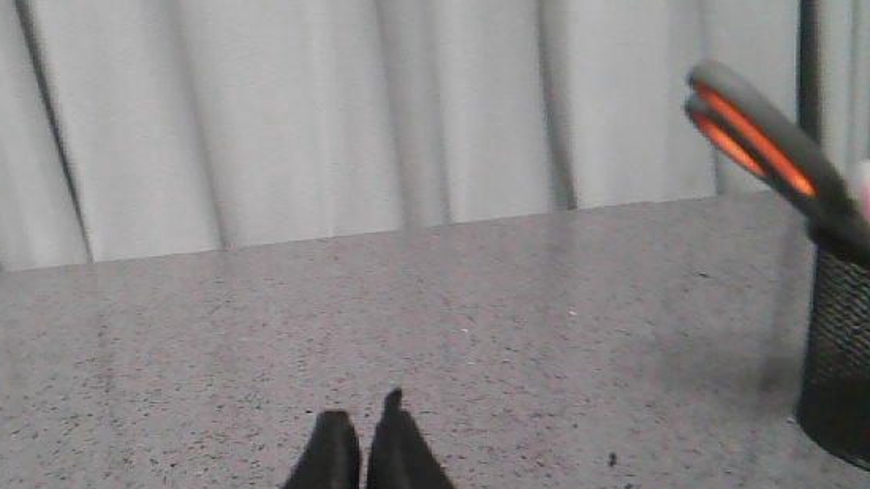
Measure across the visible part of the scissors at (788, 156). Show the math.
Actual size ≈ 2.4 cm
Edge pixels: (766, 181), (807, 137)
Apparent size = √((807 - 766)² + (181 - 137)²) = 60 px
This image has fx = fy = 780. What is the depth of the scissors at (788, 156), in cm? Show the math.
Distance = focal length × actual size / apparent size = 780 × 2.4 / 60 = 31.2 cm
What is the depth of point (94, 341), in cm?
50.0
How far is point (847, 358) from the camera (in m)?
0.33
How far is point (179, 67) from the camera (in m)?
0.61
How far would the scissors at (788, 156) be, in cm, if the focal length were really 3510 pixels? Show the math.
Distance = focal length × actual size / apparent size = 3510 × 2.4 / 60 = 140.4 cm
